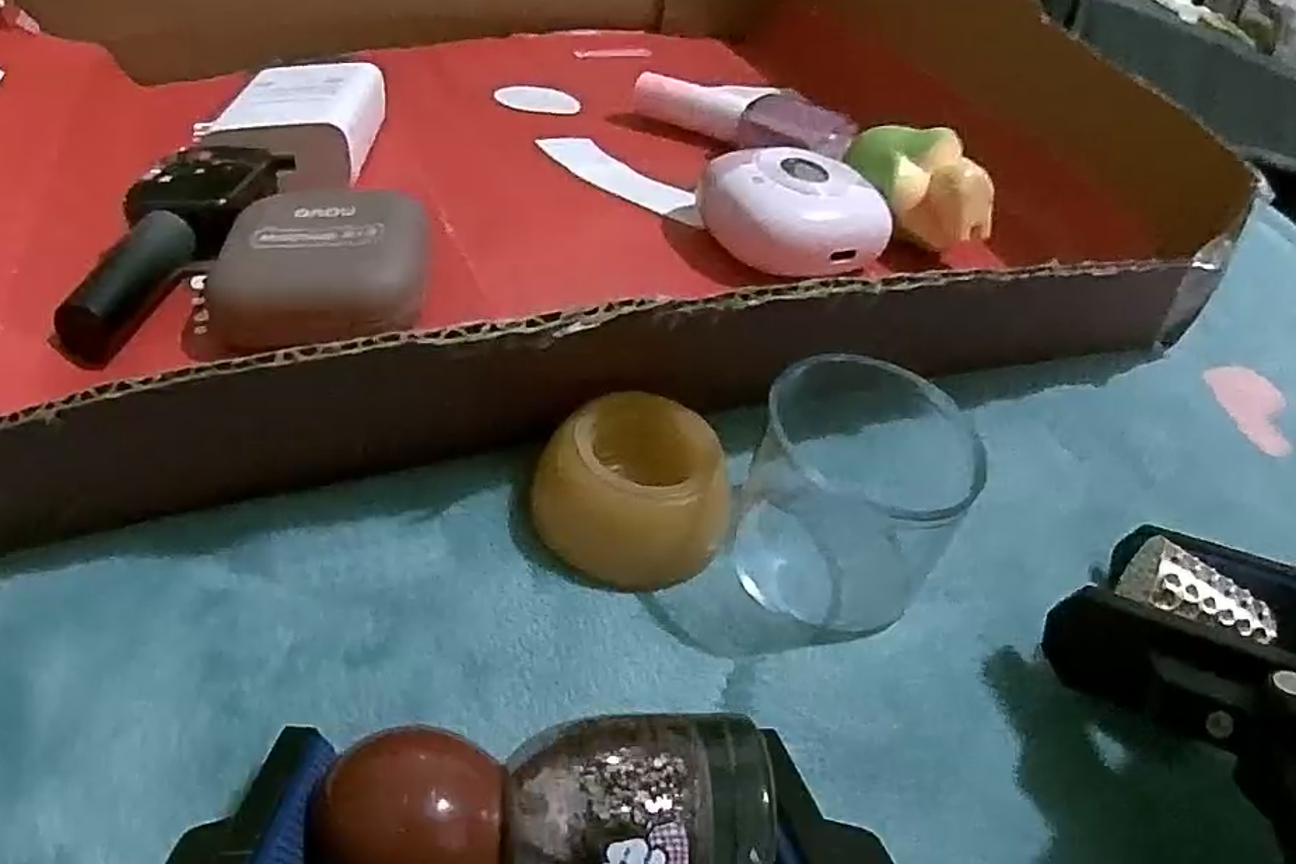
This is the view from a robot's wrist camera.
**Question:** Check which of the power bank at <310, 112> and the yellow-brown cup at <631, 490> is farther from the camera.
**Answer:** the power bank

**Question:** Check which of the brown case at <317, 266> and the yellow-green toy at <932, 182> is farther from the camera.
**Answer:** the yellow-green toy

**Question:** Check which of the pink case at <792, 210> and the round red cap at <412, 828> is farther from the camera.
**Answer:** the pink case

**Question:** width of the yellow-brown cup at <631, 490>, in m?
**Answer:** 0.035 m

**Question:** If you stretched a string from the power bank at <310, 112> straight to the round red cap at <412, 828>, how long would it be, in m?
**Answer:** 0.197 m

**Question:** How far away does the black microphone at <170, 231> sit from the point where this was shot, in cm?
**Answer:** 18.8 cm

